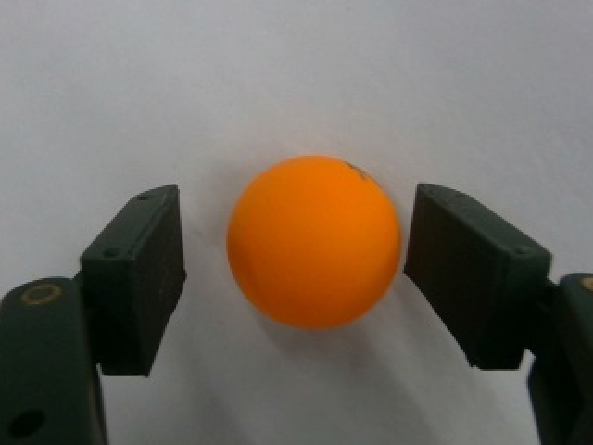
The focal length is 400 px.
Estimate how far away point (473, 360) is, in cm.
7.5
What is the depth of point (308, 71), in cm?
11.4
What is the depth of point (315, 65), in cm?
11.4
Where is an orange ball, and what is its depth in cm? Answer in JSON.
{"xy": [314, 230], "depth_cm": 8.4}
